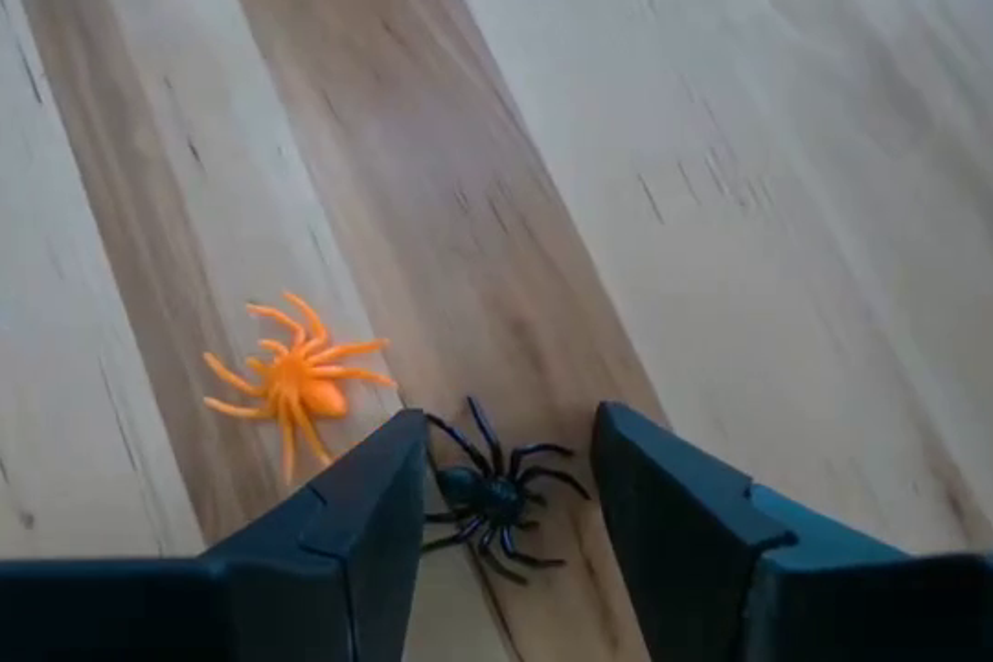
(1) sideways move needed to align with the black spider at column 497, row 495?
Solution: I'd say 0.5 cm to the left.
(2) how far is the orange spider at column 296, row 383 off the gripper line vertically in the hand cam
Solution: About 0.9 cm up.
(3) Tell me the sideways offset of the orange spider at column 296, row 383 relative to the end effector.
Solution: 4.0 cm to the left, approximately.
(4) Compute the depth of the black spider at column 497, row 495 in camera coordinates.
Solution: The depth is 10.4 cm.
